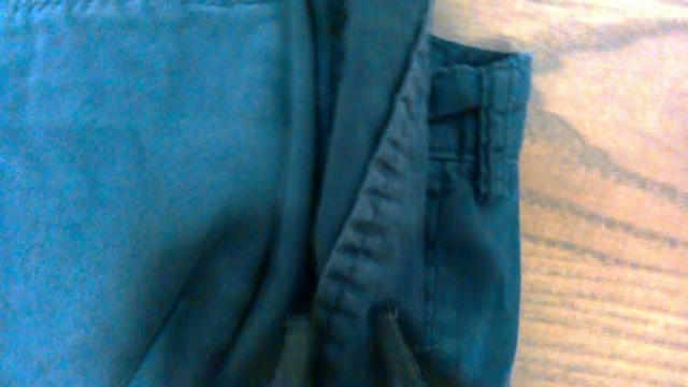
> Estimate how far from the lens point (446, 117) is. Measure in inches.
Approx. 4.9 inches
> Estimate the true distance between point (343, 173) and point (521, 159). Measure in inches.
Approx. 2.8 inches
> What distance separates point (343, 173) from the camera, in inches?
Approx. 4.4 inches
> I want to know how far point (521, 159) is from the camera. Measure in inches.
Approx. 5.2 inches
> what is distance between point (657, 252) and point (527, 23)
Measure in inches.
Approx. 3.9 inches
